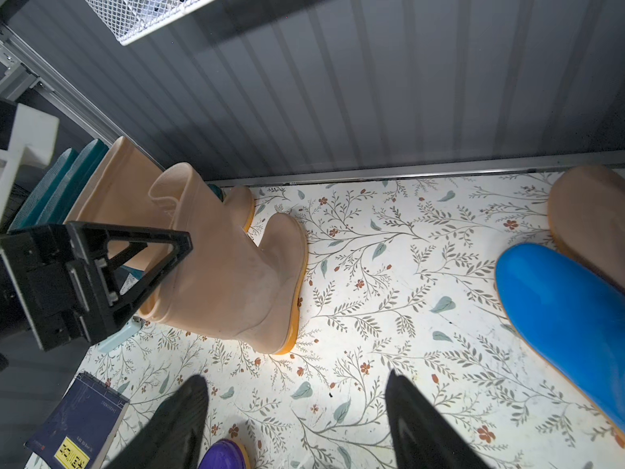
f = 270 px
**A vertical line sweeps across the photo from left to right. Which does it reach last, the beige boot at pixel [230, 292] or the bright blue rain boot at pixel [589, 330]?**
the bright blue rain boot

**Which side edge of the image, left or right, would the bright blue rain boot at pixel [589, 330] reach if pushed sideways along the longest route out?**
left

